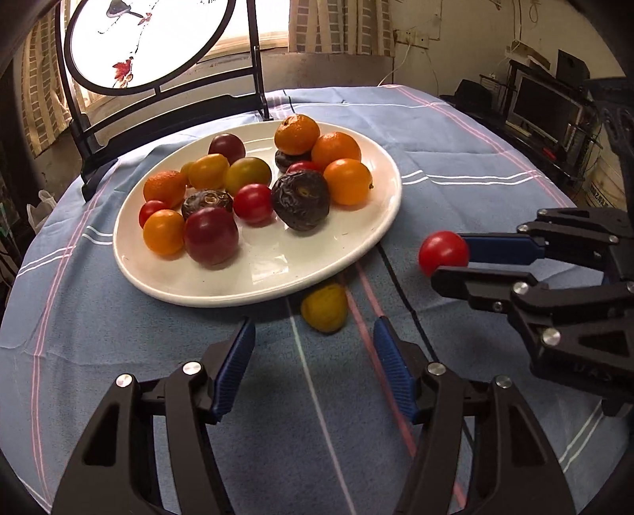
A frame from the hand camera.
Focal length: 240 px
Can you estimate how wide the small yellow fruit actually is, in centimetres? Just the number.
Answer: 2.5
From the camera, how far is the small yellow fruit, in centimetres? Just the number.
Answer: 12.3
